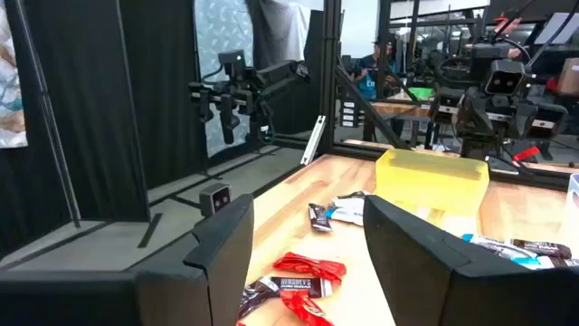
the red wrapper at pixel (328, 270) left/right of gripper	Right
the red wrapper at pixel (328, 270) vertical alignment error from the tool axis, hand camera	Down 0.182 metres
